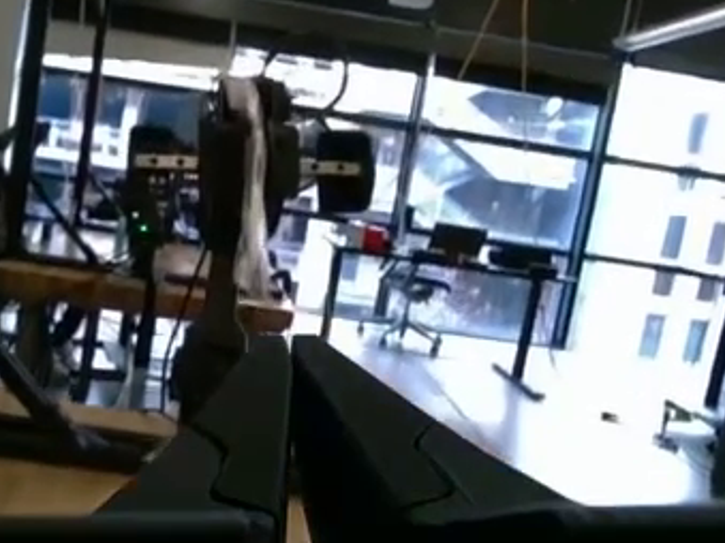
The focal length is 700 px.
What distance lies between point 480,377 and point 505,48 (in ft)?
6.918

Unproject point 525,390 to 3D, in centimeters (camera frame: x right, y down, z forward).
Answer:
(92.9, 69.8, 436.4)

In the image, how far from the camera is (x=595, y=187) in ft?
16.128

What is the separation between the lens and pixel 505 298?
4715mm

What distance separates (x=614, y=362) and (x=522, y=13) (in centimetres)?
239.7

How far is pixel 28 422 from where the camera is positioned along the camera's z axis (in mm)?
727

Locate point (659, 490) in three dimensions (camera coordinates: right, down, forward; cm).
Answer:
(123.7, 93.1, 324.6)

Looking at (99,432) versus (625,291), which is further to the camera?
(625,291)

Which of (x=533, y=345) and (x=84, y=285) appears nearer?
(x=84, y=285)

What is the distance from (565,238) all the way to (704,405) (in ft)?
4.213

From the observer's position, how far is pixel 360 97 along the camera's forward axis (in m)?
4.611

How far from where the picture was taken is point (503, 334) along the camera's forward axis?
4.752m

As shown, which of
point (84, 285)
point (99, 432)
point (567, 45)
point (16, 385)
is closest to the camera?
point (16, 385)

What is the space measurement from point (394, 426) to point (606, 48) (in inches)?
202.61

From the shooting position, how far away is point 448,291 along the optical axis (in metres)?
4.652

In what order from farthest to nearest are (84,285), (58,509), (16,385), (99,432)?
(84,285) > (99,432) > (16,385) > (58,509)

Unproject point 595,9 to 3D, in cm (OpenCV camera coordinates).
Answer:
(146.2, -168.1, 472.4)

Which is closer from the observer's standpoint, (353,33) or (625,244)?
(353,33)

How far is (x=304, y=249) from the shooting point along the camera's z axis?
446.7cm

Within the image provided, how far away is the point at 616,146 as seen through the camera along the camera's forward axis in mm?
4915

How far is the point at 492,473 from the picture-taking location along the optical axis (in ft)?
0.225

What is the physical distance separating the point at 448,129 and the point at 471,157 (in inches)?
9.59
